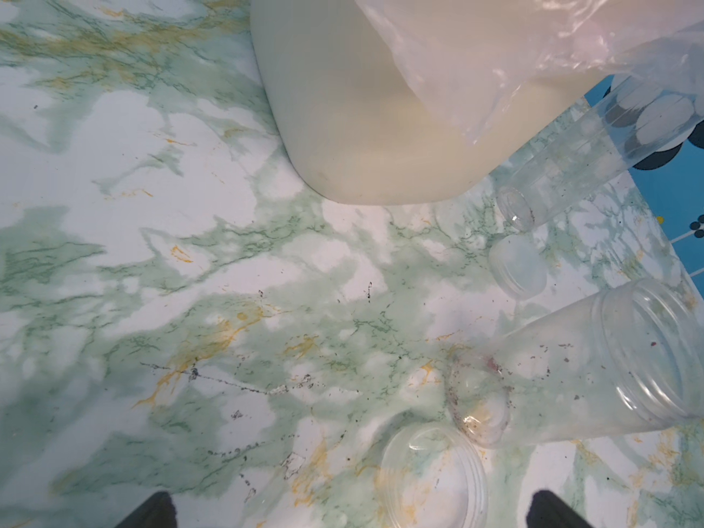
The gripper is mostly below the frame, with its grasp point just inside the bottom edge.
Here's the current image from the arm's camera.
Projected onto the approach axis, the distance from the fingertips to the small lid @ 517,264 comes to 24cm.
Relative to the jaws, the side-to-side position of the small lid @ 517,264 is 15cm to the right.
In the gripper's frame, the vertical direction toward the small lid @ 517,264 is down.
